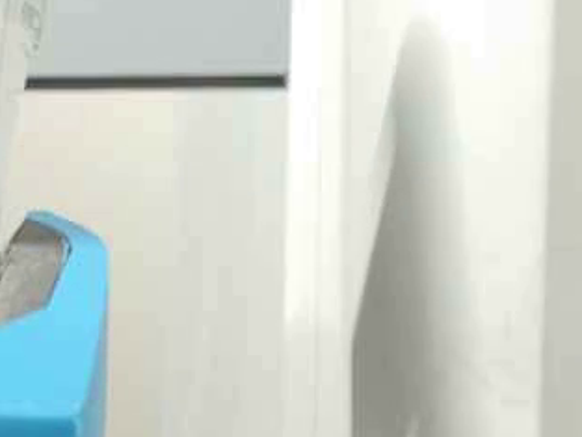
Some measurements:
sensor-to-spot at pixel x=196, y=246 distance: 514 mm.
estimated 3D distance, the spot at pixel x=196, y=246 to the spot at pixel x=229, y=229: 64 mm.
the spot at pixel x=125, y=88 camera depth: 285 mm.
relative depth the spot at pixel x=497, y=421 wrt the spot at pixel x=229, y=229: -184 mm.
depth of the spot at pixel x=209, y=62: 276 mm.
